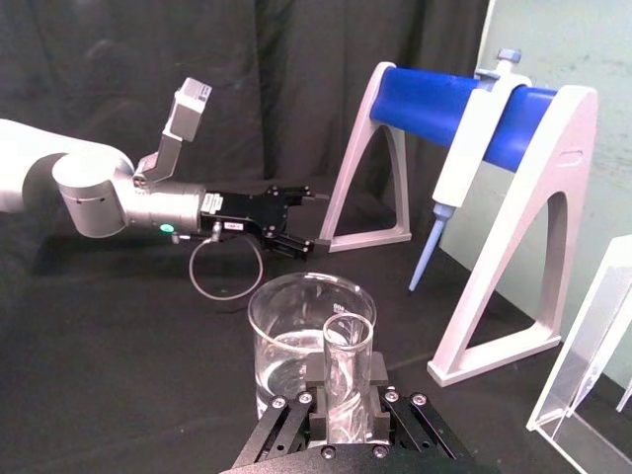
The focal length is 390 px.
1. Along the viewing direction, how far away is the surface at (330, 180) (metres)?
The surface at (330, 180) sits about 0.918 metres away.
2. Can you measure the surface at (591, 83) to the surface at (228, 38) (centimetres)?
My estimate is 65.9 centimetres.
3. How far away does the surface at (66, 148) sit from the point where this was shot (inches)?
Around 17.1 inches.
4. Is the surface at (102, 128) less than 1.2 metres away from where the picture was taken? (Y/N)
Y
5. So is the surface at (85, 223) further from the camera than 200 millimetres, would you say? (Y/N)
Y
